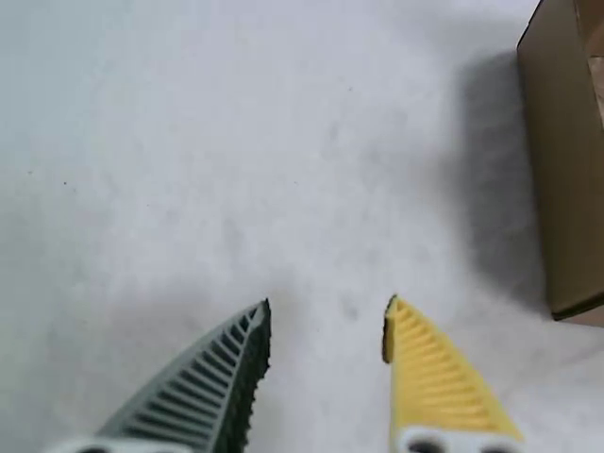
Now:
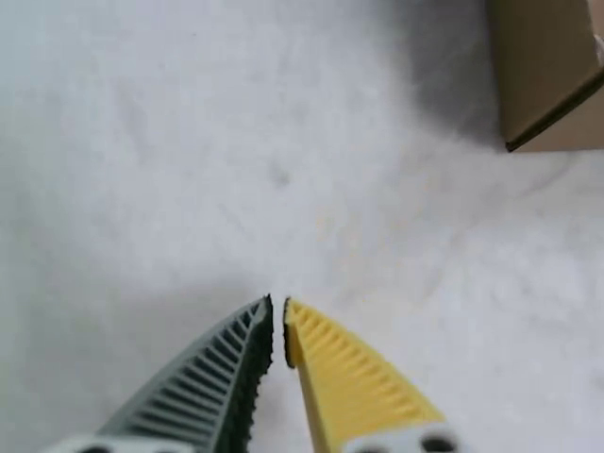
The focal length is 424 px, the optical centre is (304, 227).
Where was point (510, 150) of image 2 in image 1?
[556, 319]
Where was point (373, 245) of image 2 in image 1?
hidden
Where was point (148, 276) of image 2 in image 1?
hidden
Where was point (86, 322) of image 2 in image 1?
hidden
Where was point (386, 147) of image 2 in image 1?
[445, 298]
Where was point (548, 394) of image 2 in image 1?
out of view
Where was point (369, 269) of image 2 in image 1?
hidden
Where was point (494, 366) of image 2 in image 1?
out of view
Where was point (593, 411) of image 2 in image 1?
out of view
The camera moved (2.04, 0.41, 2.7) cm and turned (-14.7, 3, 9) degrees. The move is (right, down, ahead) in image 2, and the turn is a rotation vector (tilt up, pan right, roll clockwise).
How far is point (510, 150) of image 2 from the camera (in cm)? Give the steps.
In image 1: (556, 319)
Lens distortion: small
Without the rotation = (556, 319) rotated by (14.7, -3, -9) degrees = (527, 171)
Disparity in y = 171 - 150 = 21 px
Pixels from centre = 171 - 227 = -56 px
Depth = (focal length · move down - pixels from centre · move ahead) / disparity = (424 · 0.41 - (-56) · 2.7) / 21 = (173.84 - (-151.2)) / 21 = 325.04 / 21 = 15.5 cm
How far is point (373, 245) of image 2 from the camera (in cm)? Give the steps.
In image 1: hidden, so can't triangulate
Depth by eye ≈ 15.6 cm
